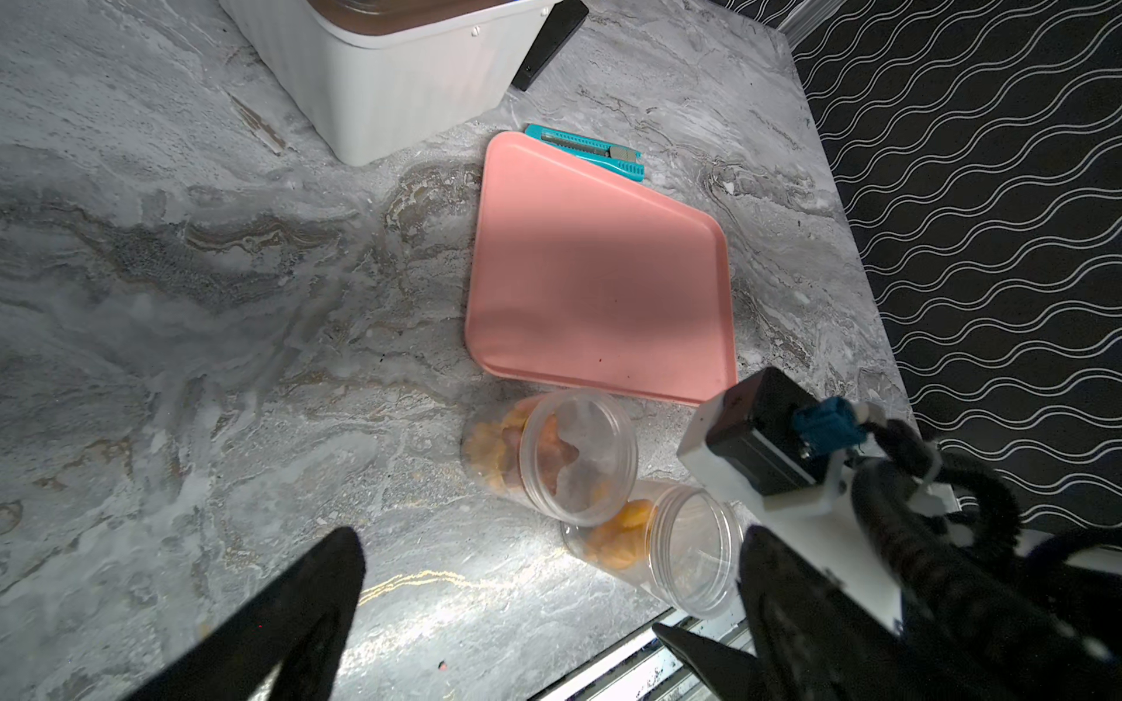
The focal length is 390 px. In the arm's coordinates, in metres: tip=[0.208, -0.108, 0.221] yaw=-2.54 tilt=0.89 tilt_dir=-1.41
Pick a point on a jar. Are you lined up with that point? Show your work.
Jar: at (551, 451)
Where the gripper would land if lowered vertically: (412, 498)
Error right in the picture ~ 0.046 m
Error up in the picture ~ 0.026 m
Picture right, in the arm's axes = (cos(yaw), sin(yaw)) = (cos(-2.54), sin(-2.54)) = (-0.824, -0.566)
Picture up, in the arm's axes = (-sin(yaw), cos(yaw)) = (0.566, -0.824)
Move = error right * picture right + error up * picture up = 0.046 * (-0.824, -0.566) + 0.026 * (0.566, -0.824) = (-0.023, -0.047) m
Goal = tip + move = (0.208, -0.108) + (-0.023, -0.047) = (0.185, -0.155) m
Distance to move = sqrt((-0.023)**2 + (-0.047)**2) = 0.052 m
Lined up (within 0.02 m)? 0.052 >= 0.02, so no
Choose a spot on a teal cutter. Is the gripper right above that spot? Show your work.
Teal cutter: at (613, 156)
Where the gripper would land if lowered vertically: (412, 498)
Error right in the picture ~ 0.173 m
Error up in the picture ~ 0.318 m
Picture right, in the arm's axes = (cos(yaw), sin(yaw)) = (cos(-2.54), sin(-2.54)) = (-0.824, -0.566)
Picture up, in the arm's axes = (-sin(yaw), cos(yaw)) = (0.566, -0.824)
Move = error right * picture right + error up * picture up = 0.173 * (-0.824, -0.566) + 0.318 * (0.566, -0.824) = (0.037, -0.360) m
Goal = tip + move = (0.208, -0.108) + (0.037, -0.360) = (0.245, -0.468) m
Distance to move = sqrt(0.037**2 + (-0.360)**2) = 0.362 m
Lined up (within 0.02 m)? 0.362 >= 0.02, so no
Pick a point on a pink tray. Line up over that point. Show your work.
Pink tray: at (598, 298)
Where the gripper would land if lowered vertically: (412, 498)
Error right in the picture ~ 0.155 m
Error up in the picture ~ 0.165 m
Picture right, in the arm's axes = (cos(yaw), sin(yaw)) = (cos(-2.54), sin(-2.54)) = (-0.824, -0.566)
Picture up, in the arm's axes = (-sin(yaw), cos(yaw)) = (0.566, -0.824)
Move = error right * picture right + error up * picture up = 0.155 * (-0.824, -0.566) + 0.165 * (0.566, -0.824) = (-0.034, -0.224) m
Goal = tip + move = (0.208, -0.108) + (-0.034, -0.224) = (0.174, -0.332) m
Distance to move = sqrt((-0.034)**2 + (-0.224)**2) = 0.227 m
Lined up already (within 0.02 m)? 0.227 >= 0.02, so no
